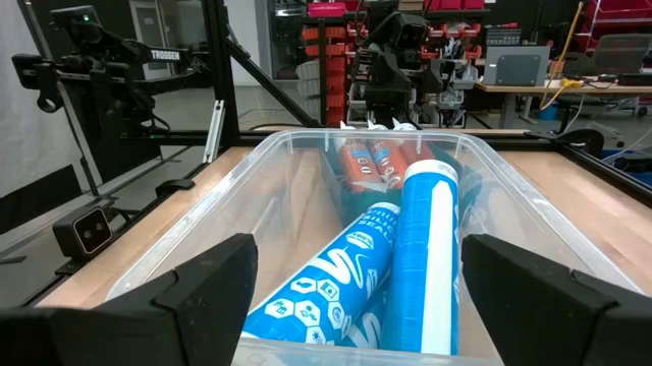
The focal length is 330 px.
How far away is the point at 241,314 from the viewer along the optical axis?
0.09m

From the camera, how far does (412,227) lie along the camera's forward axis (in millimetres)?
231

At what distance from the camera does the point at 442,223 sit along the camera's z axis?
0.751 ft

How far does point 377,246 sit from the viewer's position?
23.1 centimetres

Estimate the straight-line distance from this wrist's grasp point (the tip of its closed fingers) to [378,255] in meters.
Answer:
0.12

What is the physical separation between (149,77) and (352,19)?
5.759 ft

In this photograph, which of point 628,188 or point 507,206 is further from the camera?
point 628,188

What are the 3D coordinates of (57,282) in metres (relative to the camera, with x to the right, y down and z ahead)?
(-0.286, 0.104, 0.350)

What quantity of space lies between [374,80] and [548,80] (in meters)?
2.08

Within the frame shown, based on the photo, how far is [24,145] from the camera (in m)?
2.11

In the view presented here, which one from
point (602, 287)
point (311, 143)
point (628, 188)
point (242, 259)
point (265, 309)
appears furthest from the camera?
point (628, 188)

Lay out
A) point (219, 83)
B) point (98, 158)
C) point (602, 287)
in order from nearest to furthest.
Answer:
1. point (602, 287)
2. point (219, 83)
3. point (98, 158)

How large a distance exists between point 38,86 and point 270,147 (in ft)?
1.98

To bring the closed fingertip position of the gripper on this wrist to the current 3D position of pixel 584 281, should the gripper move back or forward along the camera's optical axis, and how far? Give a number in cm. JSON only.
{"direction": "back", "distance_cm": 4.1}

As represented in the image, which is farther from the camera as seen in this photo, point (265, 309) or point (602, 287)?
point (265, 309)

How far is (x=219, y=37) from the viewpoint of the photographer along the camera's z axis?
2.204ft

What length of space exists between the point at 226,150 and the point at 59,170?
7.573ft

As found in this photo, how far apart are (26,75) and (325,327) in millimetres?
756

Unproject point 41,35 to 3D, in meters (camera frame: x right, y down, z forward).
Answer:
(-1.936, -1.023, 2.237)

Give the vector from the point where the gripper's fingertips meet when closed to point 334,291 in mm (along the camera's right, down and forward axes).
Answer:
(-6, 39, 72)

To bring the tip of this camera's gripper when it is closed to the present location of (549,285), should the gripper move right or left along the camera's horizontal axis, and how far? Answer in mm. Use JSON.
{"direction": "right", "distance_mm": 36}

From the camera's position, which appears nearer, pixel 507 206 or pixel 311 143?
pixel 507 206

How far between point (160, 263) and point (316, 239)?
254mm

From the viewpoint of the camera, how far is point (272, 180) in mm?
300

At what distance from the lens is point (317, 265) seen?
19.7 cm

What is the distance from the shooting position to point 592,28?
3.49m

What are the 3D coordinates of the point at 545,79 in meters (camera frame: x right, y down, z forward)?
(1.357, -0.652, 2.031)
